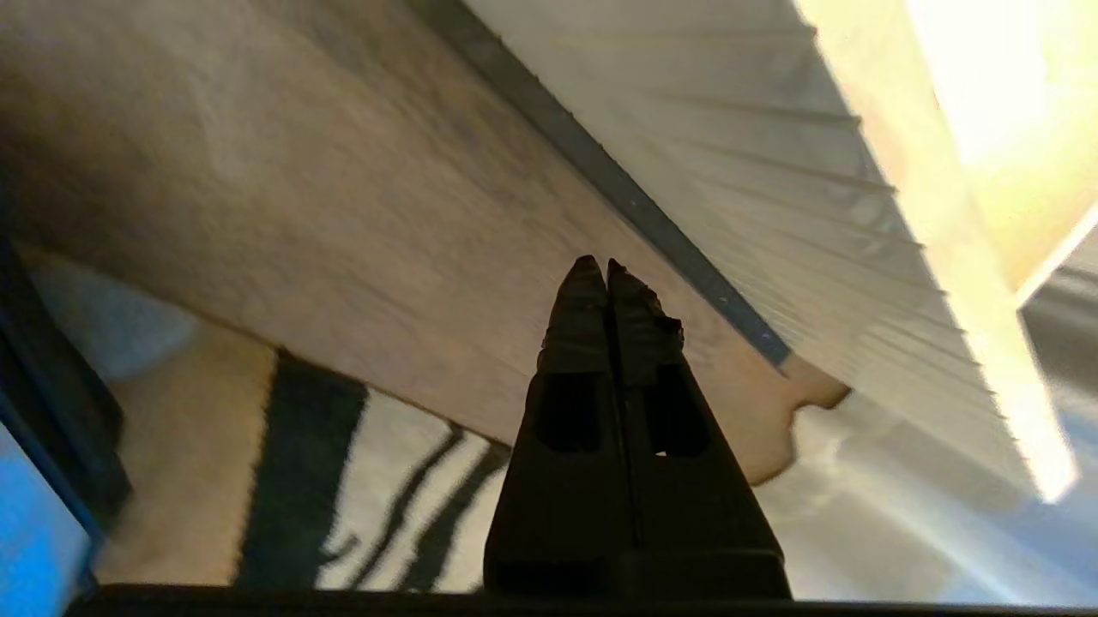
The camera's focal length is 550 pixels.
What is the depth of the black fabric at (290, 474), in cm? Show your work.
Actual size ≈ 7.9 cm
Edges: (258, 467), (339, 486)
Size in the image = sqrt((339 - 258)^2 + (486 - 467)^2) = 83 px
Distance = focal length * actual size / size in the image = 550 * 7.9 / 83 = 52.3 cm
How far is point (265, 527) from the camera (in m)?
0.55
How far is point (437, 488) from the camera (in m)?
0.62
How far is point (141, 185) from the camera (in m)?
0.40
